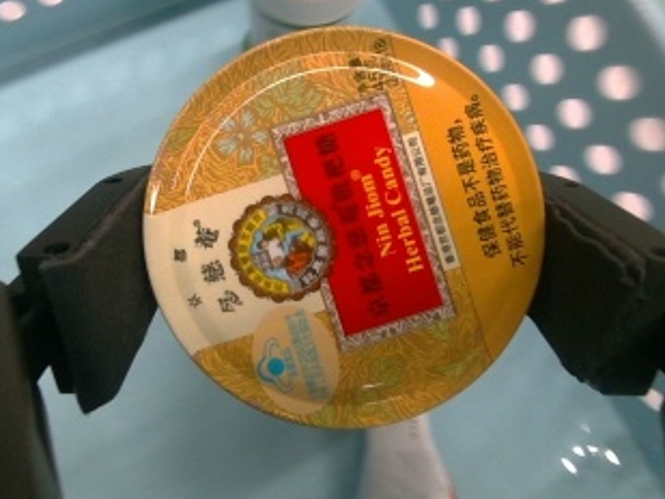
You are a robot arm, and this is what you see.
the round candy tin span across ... 64 millimetres.
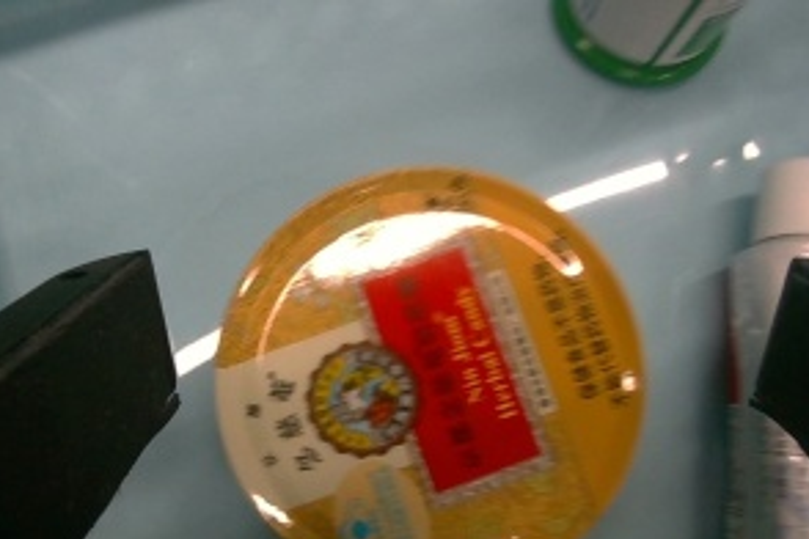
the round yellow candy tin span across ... 69 millimetres.
